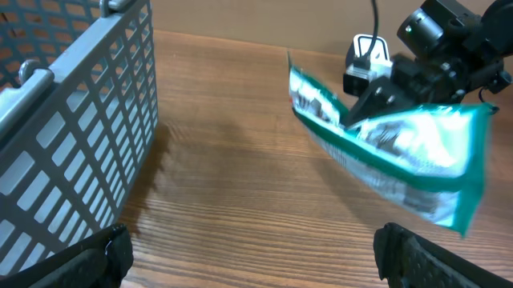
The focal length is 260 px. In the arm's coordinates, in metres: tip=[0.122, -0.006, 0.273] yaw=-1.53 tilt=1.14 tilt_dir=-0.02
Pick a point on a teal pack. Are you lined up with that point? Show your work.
Teal pack: pixel (412, 151)
Going straight down, the gripper lands: below the image
Offset right in the image ≈ 0.158 m
Offset up in the image ≈ 0.115 m
Image right, in the arm's axes = (cos(yaw), sin(yaw)) = (cos(-1.53), sin(-1.53)) = (0.041, -0.999)
Image up, in the arm's axes = (-sin(yaw), cos(yaw)) = (0.999, 0.041)
Move = offset right × image right + offset up × image up = 0.158 × (0.041, -0.999) + 0.115 × (0.999, 0.041) = (0.121, -0.153) m
New position = tip + move = (0.122, -0.006) + (0.121, -0.153) = (0.243, -0.159) m
Distance to move = √(0.121² + (-0.153)²) = 0.195 m
Lined up (within 0.02 m)? 0.195 ≥ 0.02, so no
